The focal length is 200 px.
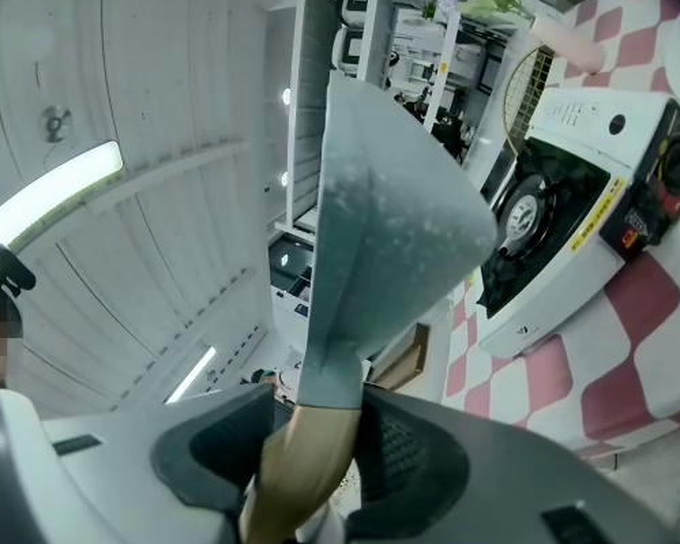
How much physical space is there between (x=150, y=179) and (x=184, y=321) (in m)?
1.700

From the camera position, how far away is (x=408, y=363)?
2.531 meters

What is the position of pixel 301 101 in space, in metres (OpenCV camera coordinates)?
(-0.222, -1.136, 1.155)

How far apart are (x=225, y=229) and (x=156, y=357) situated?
1786 millimetres

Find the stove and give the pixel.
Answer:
(575, 199)

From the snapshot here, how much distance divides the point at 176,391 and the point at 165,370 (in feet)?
0.978

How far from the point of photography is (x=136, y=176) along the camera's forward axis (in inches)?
40.42

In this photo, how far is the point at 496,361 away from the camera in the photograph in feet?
0.900

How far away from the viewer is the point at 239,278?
114.61 inches

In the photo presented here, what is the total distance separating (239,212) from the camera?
241.2 cm

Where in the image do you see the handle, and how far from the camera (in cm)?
[301,473], 5.5 cm

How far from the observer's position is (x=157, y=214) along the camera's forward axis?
53.80 inches

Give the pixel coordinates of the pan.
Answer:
(393, 227)

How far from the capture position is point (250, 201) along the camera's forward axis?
93.93 inches

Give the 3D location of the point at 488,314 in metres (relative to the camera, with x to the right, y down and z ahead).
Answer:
(0.195, 0.051, 0.240)

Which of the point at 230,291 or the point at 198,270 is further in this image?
the point at 230,291

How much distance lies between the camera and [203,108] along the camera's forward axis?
1354mm

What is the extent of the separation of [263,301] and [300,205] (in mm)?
2552

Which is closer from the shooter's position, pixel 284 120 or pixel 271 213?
pixel 284 120

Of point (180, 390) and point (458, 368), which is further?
point (180, 390)
